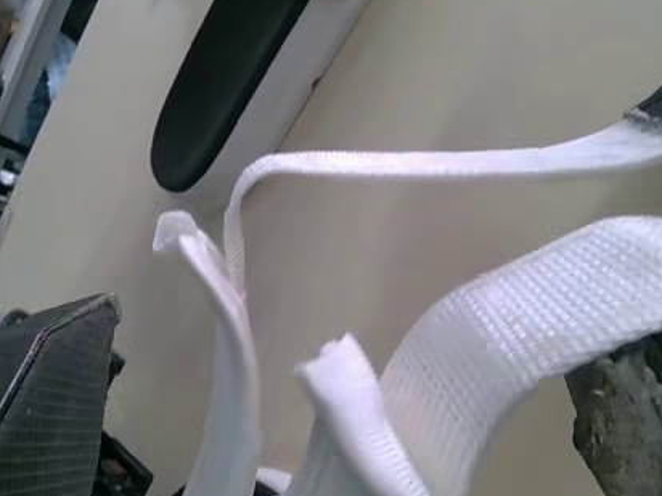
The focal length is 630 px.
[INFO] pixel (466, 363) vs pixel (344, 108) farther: pixel (344, 108)
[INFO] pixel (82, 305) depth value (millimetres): 93
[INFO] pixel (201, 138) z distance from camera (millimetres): 278
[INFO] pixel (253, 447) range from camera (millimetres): 122
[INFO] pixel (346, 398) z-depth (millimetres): 77
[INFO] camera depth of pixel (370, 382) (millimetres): 80
